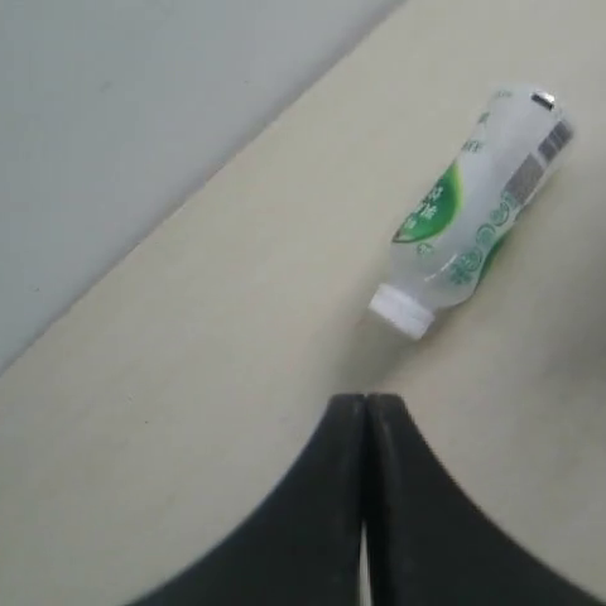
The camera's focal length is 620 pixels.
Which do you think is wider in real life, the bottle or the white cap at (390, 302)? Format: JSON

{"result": "bottle"}

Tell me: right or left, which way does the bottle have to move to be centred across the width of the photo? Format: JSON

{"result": "left"}

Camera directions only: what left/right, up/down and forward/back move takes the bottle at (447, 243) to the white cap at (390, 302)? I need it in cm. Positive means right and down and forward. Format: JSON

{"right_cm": -3.4, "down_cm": 3.7, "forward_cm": 0.8}

